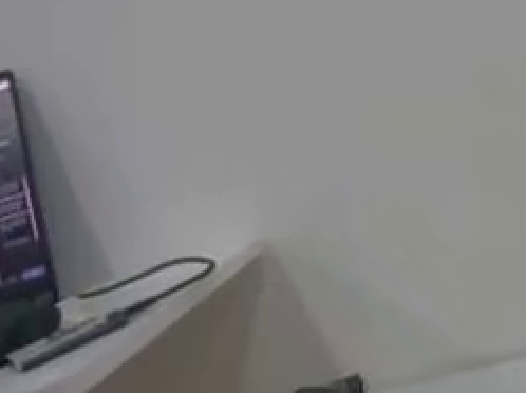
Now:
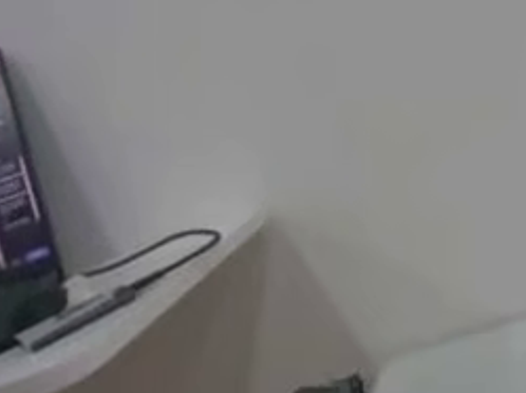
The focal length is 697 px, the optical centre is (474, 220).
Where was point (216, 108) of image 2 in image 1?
[219, 139]
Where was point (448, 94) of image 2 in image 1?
[445, 136]
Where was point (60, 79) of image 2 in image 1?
[68, 103]
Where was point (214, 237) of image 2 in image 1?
[208, 266]
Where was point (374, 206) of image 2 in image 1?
[368, 241]
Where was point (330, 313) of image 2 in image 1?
[318, 345]
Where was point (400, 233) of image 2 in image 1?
[391, 269]
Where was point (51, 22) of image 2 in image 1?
[64, 48]
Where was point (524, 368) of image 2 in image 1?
out of view
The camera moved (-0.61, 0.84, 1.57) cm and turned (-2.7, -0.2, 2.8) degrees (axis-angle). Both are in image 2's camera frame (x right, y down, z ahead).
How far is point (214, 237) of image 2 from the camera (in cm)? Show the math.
Same point in image 1: (208, 266)
Lens distortion: small
Without the rotation = (208, 266) rotated by (2.7, 0.2, -2.8) degrees = (213, 246)
Parallax in y = 246 - 237 = 9 px, too small to triangulate
Depth ≈ 60.8 cm
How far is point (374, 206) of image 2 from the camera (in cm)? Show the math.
Same point in image 1: (368, 241)
Lens distortion: small
Without the rotation = (368, 241) rotated by (2.7, 0.2, -2.8) degrees = (371, 213)
Parallax in y = 213 - 206 = 7 px, too small to triangulate
Depth ≈ 73.5 cm
